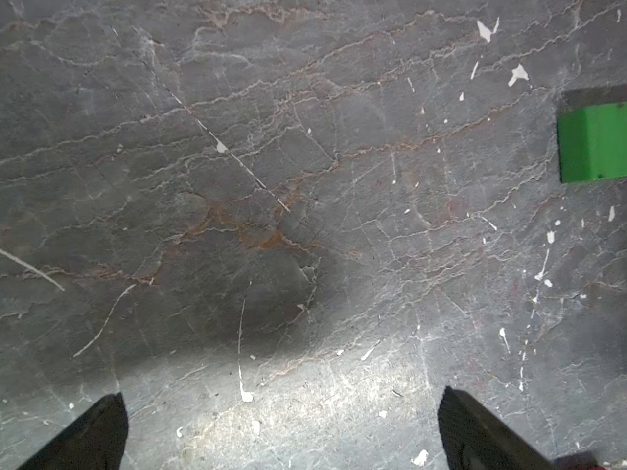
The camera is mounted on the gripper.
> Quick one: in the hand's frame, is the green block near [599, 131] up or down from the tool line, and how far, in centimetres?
Up by 6.0 centimetres.
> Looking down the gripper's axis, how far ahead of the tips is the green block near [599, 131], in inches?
3.2 inches.
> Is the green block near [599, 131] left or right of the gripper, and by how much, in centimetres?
Right by 13.7 centimetres.
